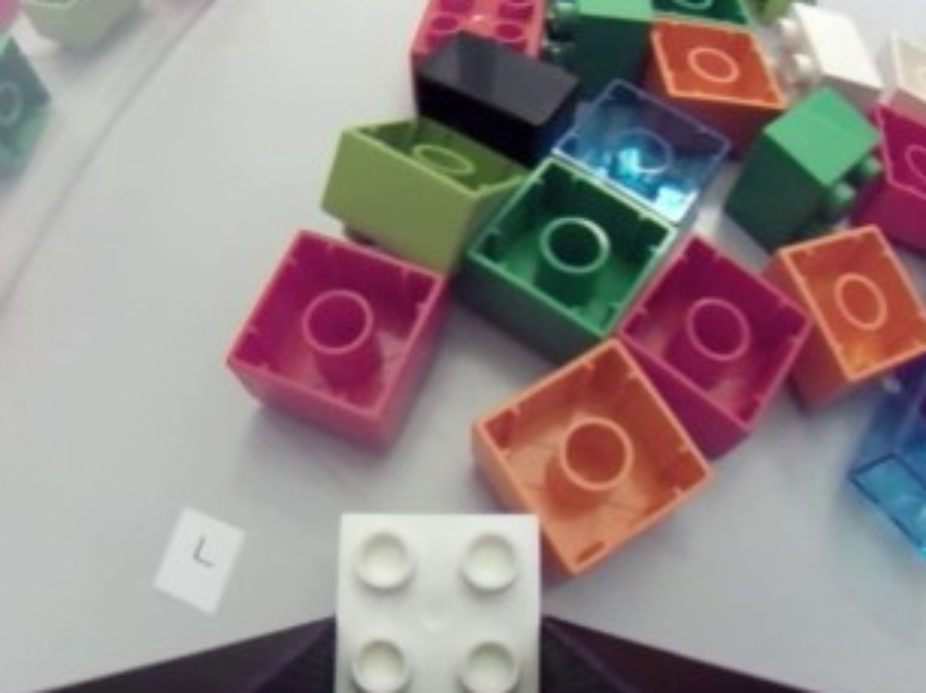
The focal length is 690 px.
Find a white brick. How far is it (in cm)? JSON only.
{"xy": [440, 612], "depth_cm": 10.3}
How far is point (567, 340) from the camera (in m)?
0.130
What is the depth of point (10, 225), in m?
0.145
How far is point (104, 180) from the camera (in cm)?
16.4
